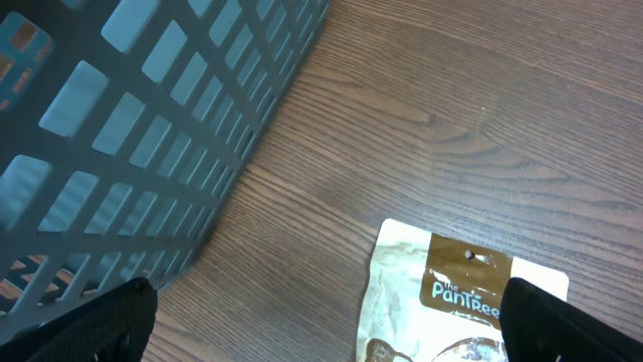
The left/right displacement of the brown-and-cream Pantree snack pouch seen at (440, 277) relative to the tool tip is 9.6 cm to the right.
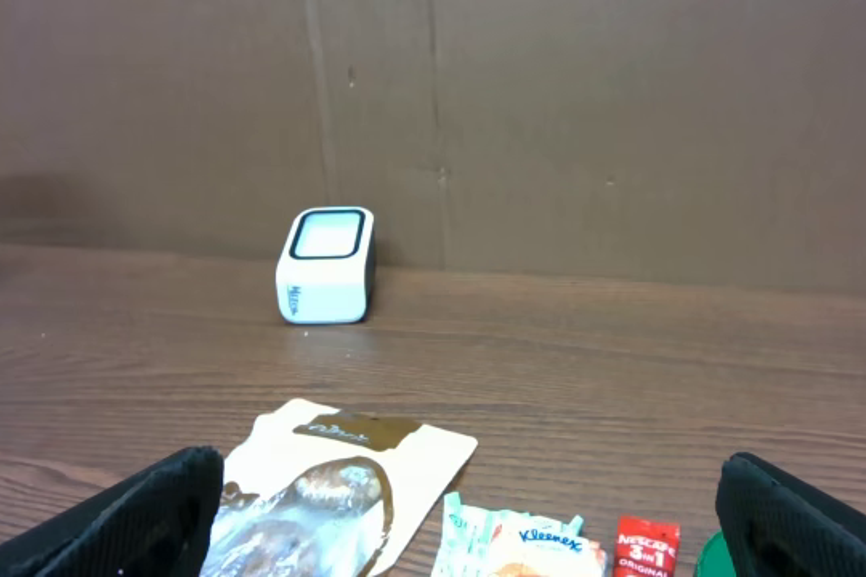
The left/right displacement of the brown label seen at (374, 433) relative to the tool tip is 7.2 cm to the left.
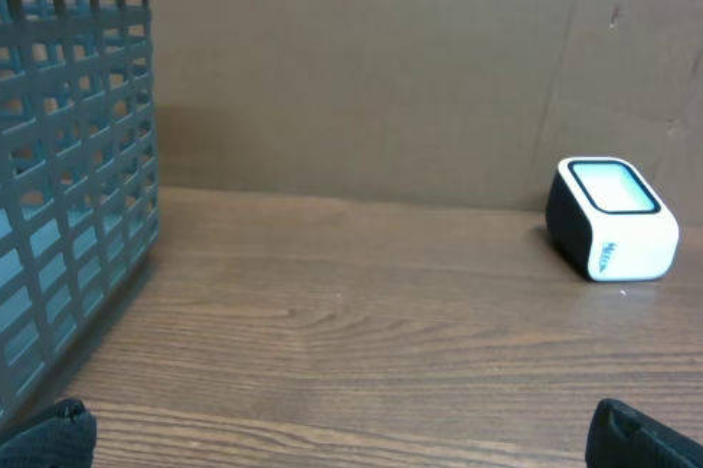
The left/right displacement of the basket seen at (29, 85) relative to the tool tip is 15.0 cm to the left.
